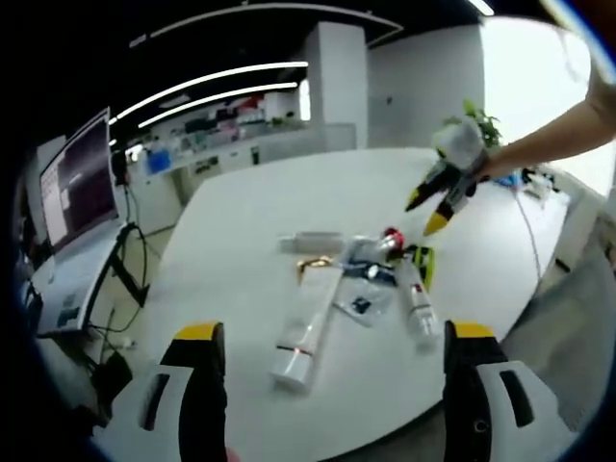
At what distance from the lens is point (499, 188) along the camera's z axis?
0.660 meters

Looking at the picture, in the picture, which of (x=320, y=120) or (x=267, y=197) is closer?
(x=267, y=197)

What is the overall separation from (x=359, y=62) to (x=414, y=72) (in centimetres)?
79.7

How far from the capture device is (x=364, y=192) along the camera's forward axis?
60.2 centimetres

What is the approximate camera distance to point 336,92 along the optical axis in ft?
7.398

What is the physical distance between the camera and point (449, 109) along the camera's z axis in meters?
1.870

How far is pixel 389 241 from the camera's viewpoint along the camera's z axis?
0.336m

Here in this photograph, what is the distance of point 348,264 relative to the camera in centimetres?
33.3

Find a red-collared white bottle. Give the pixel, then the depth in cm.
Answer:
[385, 243], 33.9 cm

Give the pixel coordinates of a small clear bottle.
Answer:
(318, 241)

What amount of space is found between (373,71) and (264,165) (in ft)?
10.195

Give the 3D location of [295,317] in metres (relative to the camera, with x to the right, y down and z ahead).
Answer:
(-0.039, 0.095, 0.228)

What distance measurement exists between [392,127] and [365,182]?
285.6cm

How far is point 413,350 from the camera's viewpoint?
200 mm

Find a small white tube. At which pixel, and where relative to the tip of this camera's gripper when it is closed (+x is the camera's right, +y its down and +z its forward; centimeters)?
(416, 303), offset (11.0, 3.1, 9.9)

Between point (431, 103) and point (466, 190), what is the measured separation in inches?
108.17

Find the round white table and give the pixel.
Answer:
[250,202]

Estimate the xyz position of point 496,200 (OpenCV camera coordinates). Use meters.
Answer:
(0.605, -0.131, 0.543)

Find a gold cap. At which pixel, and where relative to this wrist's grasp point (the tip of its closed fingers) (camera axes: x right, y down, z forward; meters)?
[316, 262], offset (-0.017, -0.008, 0.220)

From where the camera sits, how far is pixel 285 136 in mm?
1229

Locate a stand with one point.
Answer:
[125,275]

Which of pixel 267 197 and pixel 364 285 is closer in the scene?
pixel 364 285
